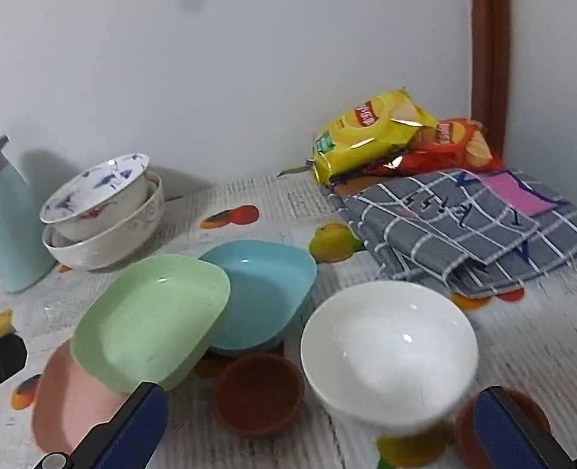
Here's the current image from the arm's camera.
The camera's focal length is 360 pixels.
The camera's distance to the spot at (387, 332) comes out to 0.274 meters.
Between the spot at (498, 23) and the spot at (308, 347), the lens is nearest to the spot at (308, 347).
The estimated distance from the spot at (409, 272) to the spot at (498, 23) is 0.520 meters.
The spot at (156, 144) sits 0.565 meters from the camera.
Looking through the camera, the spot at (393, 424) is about 0.182 meters away.
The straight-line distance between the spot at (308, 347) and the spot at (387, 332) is 0.073 meters.
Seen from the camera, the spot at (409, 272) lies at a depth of 0.336 meters.
